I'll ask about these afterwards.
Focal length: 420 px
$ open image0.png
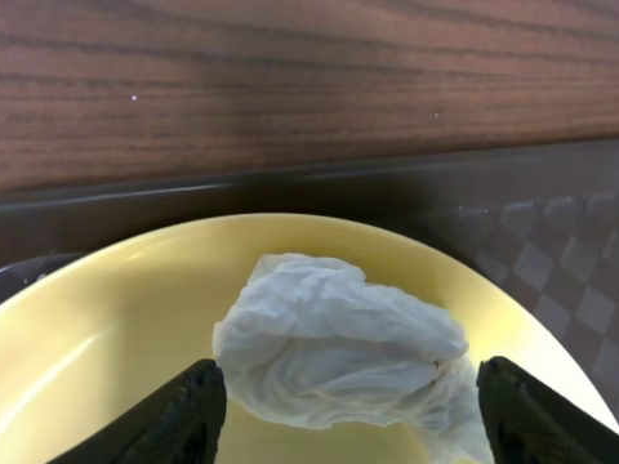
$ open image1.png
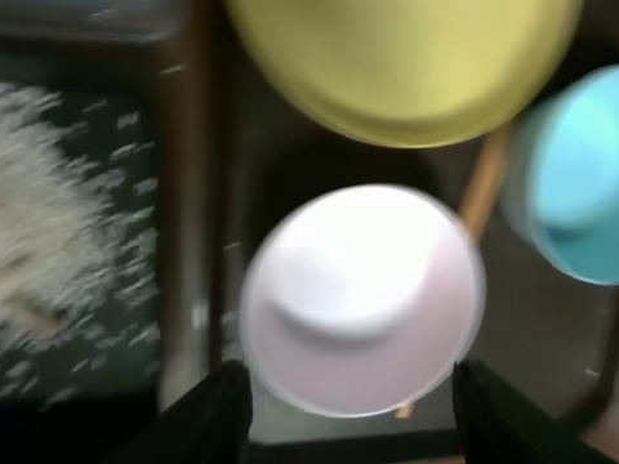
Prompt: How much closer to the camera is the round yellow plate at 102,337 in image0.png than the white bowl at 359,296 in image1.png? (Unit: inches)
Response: 5.6 in.

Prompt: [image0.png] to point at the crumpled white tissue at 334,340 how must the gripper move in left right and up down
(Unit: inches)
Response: Left: 0.1 in, up: 0.3 in.

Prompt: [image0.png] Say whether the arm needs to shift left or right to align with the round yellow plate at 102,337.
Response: Left.

